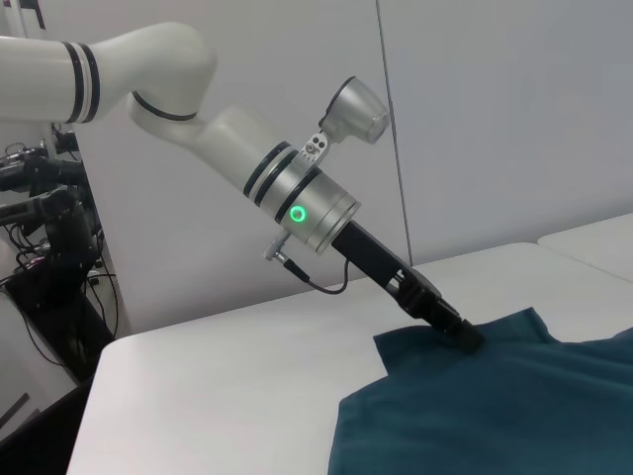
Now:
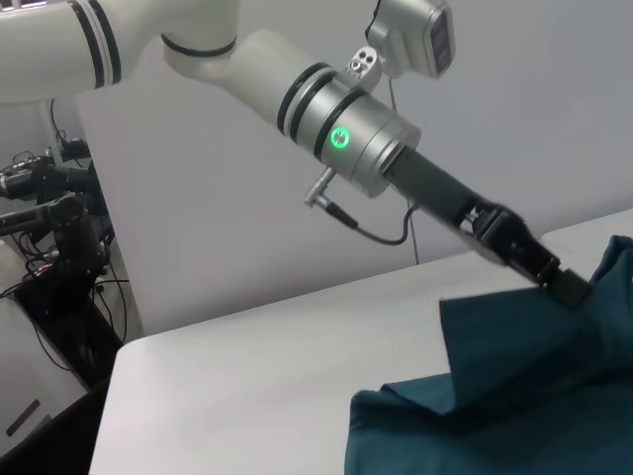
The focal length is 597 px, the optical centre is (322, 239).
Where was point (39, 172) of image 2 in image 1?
[31, 164]
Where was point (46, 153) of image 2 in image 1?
[41, 145]
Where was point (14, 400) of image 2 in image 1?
[3, 393]
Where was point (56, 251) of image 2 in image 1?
[48, 244]
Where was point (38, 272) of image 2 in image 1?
[29, 265]
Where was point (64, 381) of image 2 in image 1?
[54, 376]
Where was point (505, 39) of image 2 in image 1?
[503, 38]
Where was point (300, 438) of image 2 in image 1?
[281, 443]
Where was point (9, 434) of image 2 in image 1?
out of view
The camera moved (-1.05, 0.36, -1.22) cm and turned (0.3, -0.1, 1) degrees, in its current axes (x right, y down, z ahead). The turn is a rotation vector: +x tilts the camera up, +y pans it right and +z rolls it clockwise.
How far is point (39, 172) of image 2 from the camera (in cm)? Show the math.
Same point in image 1: (31, 164)
Lens distortion: small
With the camera's turn undone = (31, 164) rotated by (-0.3, 0.1, -1) degrees = (31, 172)
Parallax in x = 31 - 39 = -8 px, too small to triangulate
Estimated depth: about 144.4 cm
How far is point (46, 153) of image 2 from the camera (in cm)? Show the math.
Same point in image 1: (41, 145)
Lens distortion: small
With the camera's turn undone = (41, 145) rotated by (-0.3, 0.1, -1) degrees = (41, 153)
Parallax in x = 41 - 46 = -5 px, too small to triangulate
Estimated depth: about 167.5 cm
